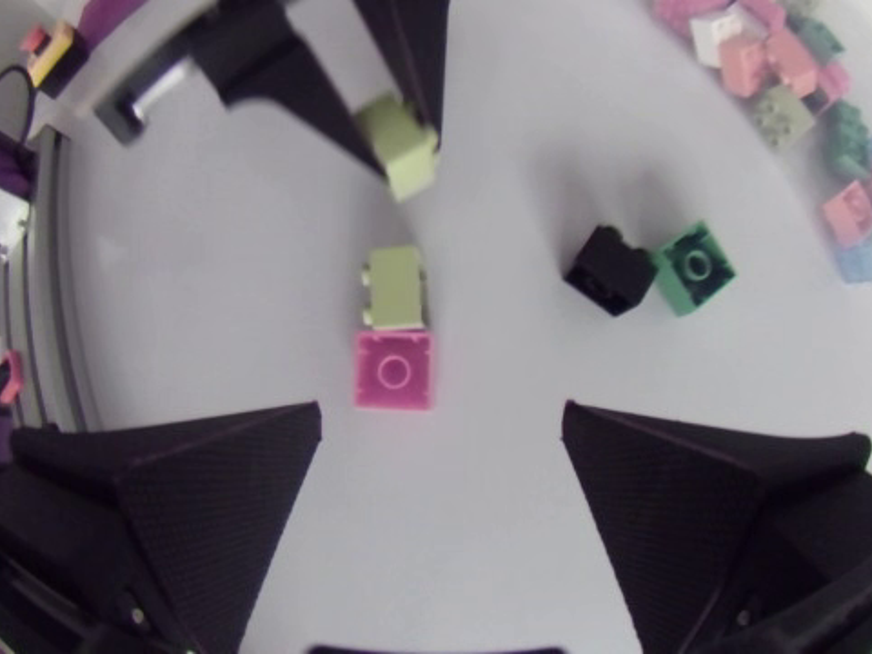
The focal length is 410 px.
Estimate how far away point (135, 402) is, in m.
0.19
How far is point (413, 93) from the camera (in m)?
0.14
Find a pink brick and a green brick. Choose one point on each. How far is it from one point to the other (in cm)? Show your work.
Pink brick: pixel (393, 384), depth ≈ 16.4 cm
Green brick: pixel (694, 271), depth ≈ 16.4 cm
Offset in the image plane ≈ 14.2 cm
Depth offset = 16.4 − 16.4 = 0.0 cm
Distance = √(offset in the image plane² + depth offset²) = √(14.2² + 0.0²) = 14.2 cm
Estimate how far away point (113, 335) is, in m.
0.20
